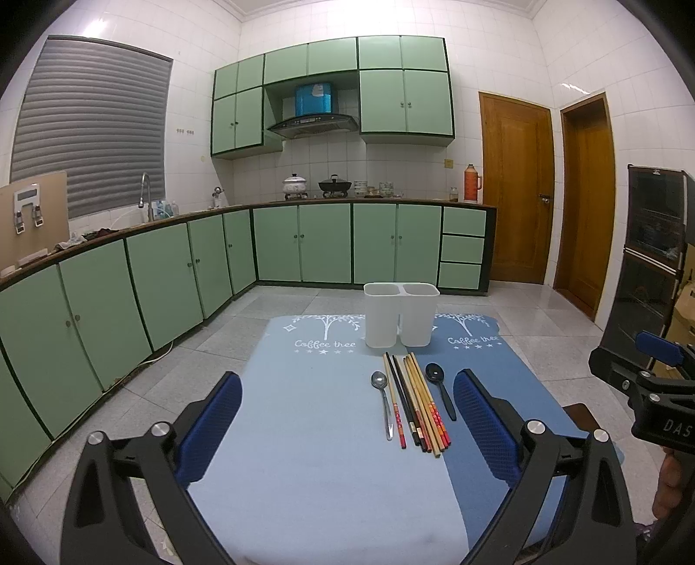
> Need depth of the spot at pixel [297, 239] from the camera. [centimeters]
227 centimeters
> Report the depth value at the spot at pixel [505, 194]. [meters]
2.22 meters
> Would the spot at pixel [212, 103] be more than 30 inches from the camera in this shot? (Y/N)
Y
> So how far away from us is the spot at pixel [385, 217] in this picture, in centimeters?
205 centimeters
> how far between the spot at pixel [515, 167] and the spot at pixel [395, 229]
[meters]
1.55 meters
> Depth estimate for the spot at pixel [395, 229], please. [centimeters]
207 centimeters
